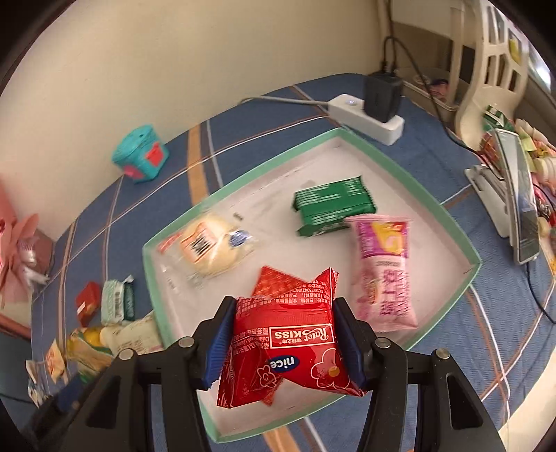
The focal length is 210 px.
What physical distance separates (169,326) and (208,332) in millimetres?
146

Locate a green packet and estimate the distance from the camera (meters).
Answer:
(330,205), 0.194 meters

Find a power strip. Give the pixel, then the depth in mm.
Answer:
(365, 118), 248 mm

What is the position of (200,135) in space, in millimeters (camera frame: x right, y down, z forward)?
(-157, -212, 355)

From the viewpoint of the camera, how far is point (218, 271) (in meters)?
0.19

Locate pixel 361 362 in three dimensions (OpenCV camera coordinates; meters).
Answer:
(0.029, 0.043, 0.066)

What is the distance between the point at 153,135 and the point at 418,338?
1.522ft

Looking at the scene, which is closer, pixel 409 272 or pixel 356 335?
pixel 356 335

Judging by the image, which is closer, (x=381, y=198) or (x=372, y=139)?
(x=381, y=198)

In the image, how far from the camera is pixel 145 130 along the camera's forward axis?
0.28 meters

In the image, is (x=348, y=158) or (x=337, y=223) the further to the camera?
(x=348, y=158)

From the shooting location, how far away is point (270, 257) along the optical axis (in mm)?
215

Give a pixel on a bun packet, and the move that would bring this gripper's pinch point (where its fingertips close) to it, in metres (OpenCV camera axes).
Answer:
(209,249), offset (-0.064, -0.033, 0.050)

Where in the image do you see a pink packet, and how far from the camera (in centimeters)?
(384,271), 14.6 centimeters

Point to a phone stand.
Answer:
[518, 195]

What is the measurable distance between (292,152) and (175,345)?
9.19 inches

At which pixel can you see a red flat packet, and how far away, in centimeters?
(278, 282), 19.6 centimeters

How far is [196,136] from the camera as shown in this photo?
0.36m

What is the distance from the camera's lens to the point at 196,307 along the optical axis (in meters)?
0.21

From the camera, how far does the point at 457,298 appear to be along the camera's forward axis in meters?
0.13

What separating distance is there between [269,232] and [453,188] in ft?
0.80

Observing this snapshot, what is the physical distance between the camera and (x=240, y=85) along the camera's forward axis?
0.35 metres

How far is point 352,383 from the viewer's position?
3.01 inches
